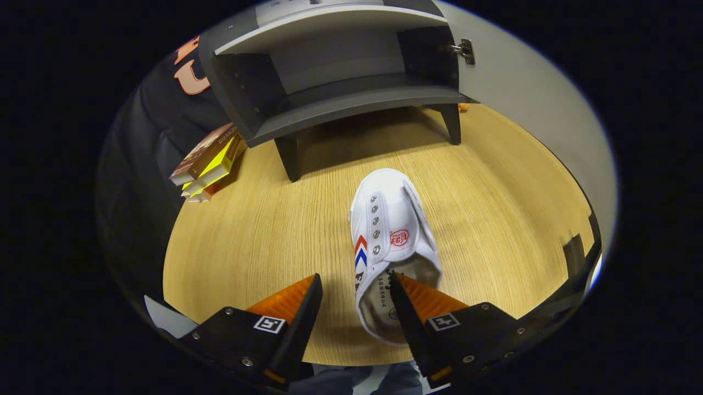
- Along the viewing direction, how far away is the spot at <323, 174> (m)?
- about 0.332 m
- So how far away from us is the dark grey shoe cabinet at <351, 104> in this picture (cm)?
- about 23.7 cm
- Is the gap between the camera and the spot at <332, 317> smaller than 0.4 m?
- yes
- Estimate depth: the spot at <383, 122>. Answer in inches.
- about 16.6 in
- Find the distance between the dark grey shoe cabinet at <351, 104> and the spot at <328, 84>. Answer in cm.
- about 26.7 cm
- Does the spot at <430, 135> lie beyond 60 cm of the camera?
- no
